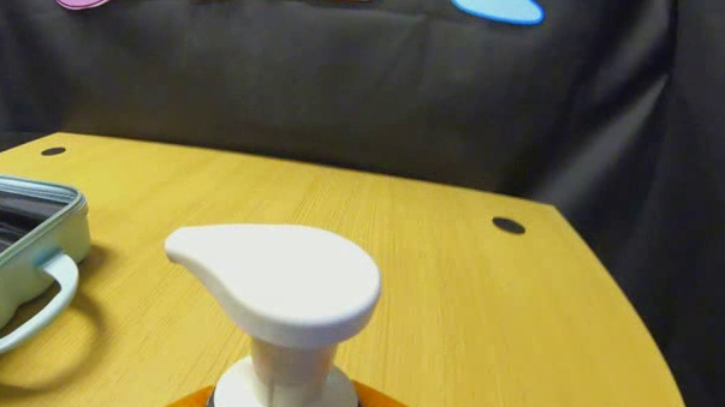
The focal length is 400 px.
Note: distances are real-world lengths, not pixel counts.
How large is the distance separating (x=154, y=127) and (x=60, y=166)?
224 mm

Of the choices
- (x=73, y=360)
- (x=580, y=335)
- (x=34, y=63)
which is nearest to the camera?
(x=73, y=360)

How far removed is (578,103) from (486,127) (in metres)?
0.228

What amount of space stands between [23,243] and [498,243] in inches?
22.71

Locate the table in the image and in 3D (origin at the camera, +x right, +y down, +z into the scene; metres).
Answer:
(499,342), at (0.140, 0.149, 0.339)

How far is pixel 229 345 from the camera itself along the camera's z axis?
27.4 cm

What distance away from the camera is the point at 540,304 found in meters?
0.411

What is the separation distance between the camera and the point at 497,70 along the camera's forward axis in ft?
2.161

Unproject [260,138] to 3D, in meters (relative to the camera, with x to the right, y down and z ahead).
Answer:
(-0.193, -0.144, 0.713)

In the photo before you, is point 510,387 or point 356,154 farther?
point 356,154

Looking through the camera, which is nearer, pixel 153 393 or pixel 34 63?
pixel 153 393

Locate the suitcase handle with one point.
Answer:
[24,324]

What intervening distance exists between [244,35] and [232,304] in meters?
0.688

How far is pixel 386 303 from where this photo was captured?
0.372 m

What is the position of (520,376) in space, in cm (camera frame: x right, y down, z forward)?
(15.2, 17.1, 29.7)

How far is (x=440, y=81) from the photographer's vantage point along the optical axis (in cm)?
67.0

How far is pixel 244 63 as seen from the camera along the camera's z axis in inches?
25.48

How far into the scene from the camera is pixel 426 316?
14.25 inches

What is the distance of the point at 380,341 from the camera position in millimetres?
316

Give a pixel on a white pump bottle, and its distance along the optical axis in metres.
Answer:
[283, 306], 0.075 metres
